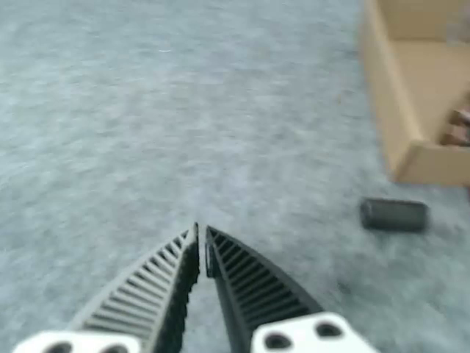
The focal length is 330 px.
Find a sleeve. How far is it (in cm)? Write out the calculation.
Position in the image: (393, 215)
Opposite edges: (392, 231), (395, 199)
Size in pixels = √((395 − 392)² + (231 − 199)²) = 32 px
Actual size ≈ 1.7 cm
Distance = focal length × actual size / size in pixels = 330 × 1.7 / 32 = 17.5 cm
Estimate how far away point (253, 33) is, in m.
0.266
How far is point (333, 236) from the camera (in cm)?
18.3
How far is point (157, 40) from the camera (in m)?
0.268
